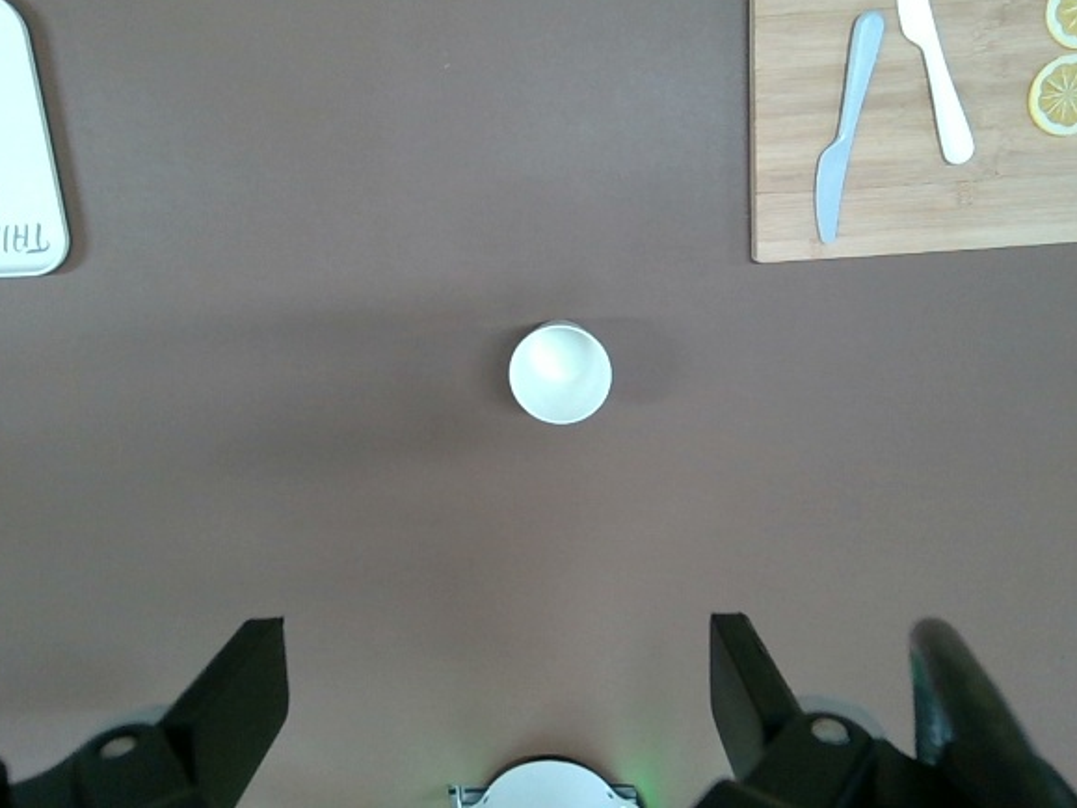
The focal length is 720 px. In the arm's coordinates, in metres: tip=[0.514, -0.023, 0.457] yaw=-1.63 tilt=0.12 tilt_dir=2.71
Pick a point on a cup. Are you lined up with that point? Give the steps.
Cup: pixel (560, 369)
Going straight down, the gripper lands at: (548, 326)
Offset right in the image ≈ 0.009 m
Offset up in the image ≈ -0.043 m
Image right, in the arm's axes = (cos(yaw), sin(yaw)) = (cos(-1.63), sin(-1.63)) = (-0.059, -0.998)
Image up, in the arm's axes = (-sin(yaw), cos(yaw)) = (0.998, -0.059)
Move = offset right · image right + offset up · image up = 0.009 · (-0.059, -0.998) + (-0.043) · (0.998, -0.059) = (-0.043, -0.006) m
New position = tip + move = (0.514, -0.023) + (-0.043, -0.006) = (0.471, -0.029) m
Length of the move = √((-0.043)² + (-0.006)²) = 0.043 m
Lined up (within 0.02 m)? 0.043 ≥ 0.02, so no
